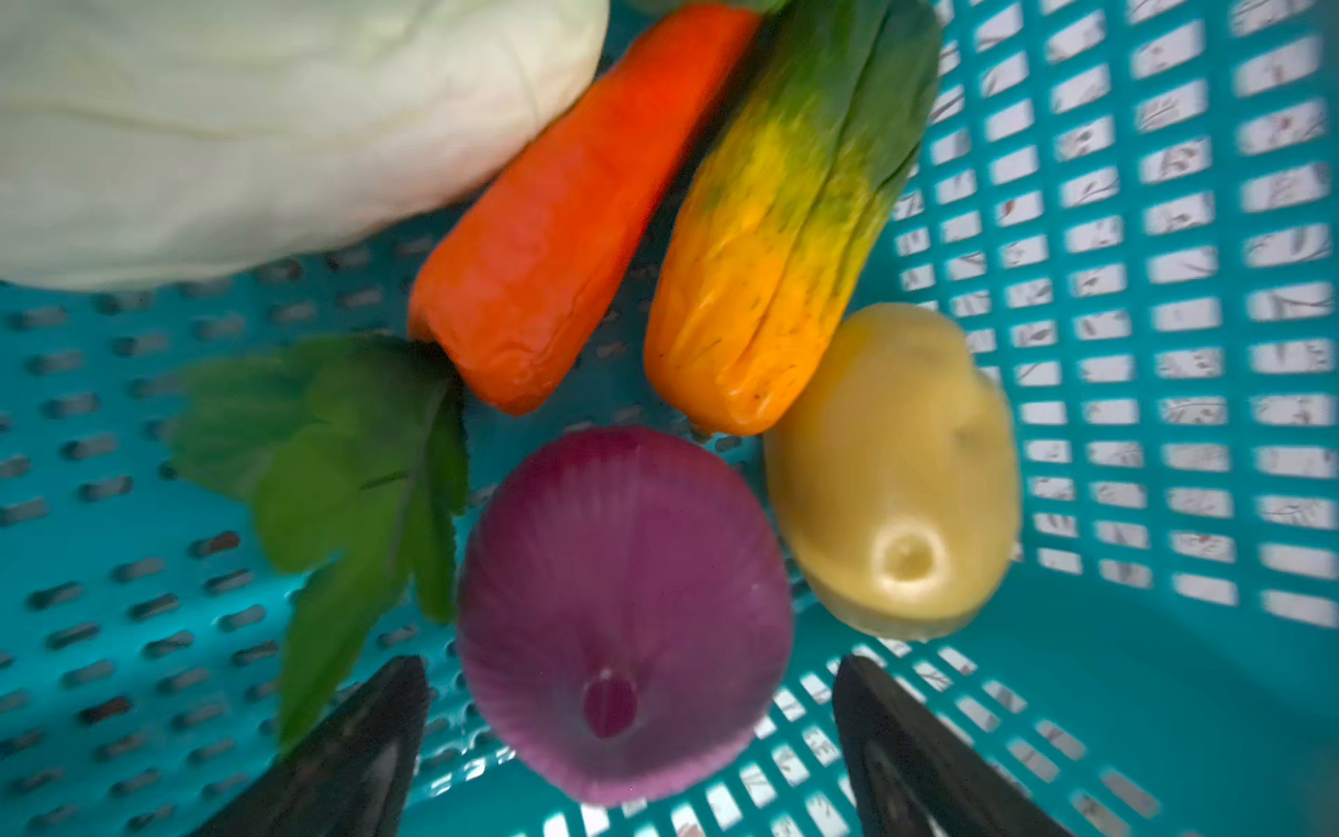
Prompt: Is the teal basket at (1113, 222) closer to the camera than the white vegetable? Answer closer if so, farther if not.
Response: farther

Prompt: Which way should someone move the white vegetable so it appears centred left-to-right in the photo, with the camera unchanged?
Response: right

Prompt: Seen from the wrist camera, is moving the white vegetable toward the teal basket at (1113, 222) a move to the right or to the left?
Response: right

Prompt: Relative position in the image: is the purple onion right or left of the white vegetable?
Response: right

